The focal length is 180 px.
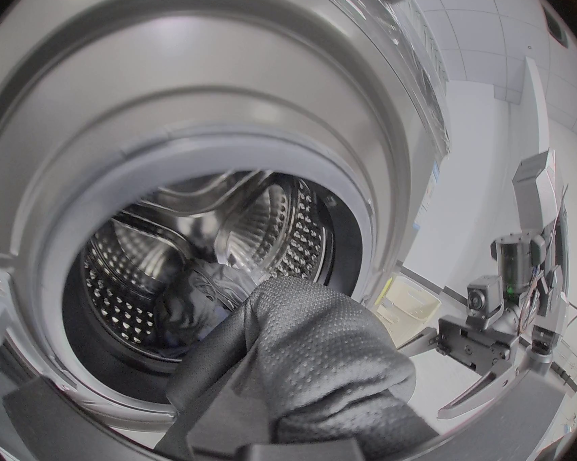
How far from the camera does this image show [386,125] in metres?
0.126

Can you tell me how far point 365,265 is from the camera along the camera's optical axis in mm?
197

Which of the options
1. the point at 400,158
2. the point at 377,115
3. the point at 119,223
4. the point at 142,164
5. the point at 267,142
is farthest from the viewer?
the point at 119,223

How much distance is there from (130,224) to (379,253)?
44.0cm

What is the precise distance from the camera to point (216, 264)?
1.133 ft

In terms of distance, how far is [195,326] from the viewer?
0.235 meters

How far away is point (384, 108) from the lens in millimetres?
115

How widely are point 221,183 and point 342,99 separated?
1.000ft

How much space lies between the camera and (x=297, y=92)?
0.083 meters

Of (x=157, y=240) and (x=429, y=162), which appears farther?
(x=157, y=240)

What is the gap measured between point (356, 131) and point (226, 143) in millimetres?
96

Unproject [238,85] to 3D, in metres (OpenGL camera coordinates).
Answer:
(-0.023, 0.069, -0.067)

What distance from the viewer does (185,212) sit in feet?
1.041

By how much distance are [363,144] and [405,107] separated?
0.066 m

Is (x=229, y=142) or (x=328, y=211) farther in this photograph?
(x=328, y=211)

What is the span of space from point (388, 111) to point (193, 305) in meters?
0.349

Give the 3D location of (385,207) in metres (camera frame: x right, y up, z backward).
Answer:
(0.106, 0.026, -0.180)

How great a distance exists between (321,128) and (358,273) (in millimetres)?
164

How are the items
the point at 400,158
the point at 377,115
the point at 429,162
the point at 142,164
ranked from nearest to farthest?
1. the point at 142,164
2. the point at 377,115
3. the point at 400,158
4. the point at 429,162

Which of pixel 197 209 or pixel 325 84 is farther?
pixel 197 209

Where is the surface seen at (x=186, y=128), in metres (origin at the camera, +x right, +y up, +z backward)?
(-0.042, 0.043, -0.061)

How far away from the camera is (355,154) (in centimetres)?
12.6

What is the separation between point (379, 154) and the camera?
139mm
